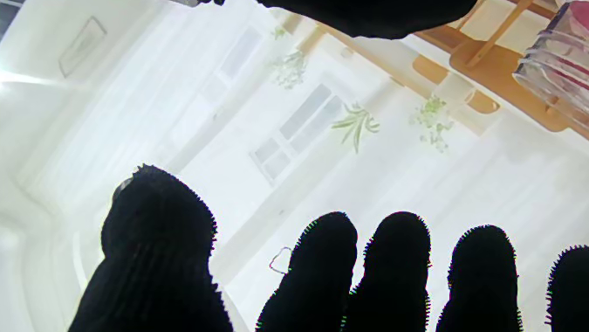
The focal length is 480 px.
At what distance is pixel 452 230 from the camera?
0.486m

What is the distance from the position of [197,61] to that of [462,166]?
0.548 metres

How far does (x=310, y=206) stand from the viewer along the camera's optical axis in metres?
0.613

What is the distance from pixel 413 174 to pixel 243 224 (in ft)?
0.836

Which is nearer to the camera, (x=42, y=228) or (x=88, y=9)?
(x=42, y=228)

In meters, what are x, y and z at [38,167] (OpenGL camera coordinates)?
(-0.511, -0.005, -1.054)

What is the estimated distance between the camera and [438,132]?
0.542 meters

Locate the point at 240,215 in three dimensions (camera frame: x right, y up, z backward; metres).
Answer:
(-0.073, -0.070, -0.685)

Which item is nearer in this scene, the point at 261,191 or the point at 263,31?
the point at 261,191

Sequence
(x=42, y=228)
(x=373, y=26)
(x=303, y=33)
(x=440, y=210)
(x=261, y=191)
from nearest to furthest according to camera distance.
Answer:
(x=373, y=26), (x=440, y=210), (x=261, y=191), (x=303, y=33), (x=42, y=228)

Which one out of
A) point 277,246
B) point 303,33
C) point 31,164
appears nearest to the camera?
point 277,246

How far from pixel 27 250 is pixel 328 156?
27.25 inches

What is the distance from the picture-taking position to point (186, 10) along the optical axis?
0.943m

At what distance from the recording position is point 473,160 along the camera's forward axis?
19.77 inches

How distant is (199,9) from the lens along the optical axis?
3.026 feet

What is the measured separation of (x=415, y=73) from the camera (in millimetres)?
598

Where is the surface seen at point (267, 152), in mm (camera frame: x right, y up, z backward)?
(-36, 19, -706)

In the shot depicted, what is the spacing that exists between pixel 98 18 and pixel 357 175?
75.8 cm

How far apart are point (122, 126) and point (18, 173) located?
12.24 inches

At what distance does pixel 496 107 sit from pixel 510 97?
17mm

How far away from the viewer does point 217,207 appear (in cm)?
71.7

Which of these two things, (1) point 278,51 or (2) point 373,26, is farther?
(1) point 278,51

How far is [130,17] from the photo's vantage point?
3.363 feet
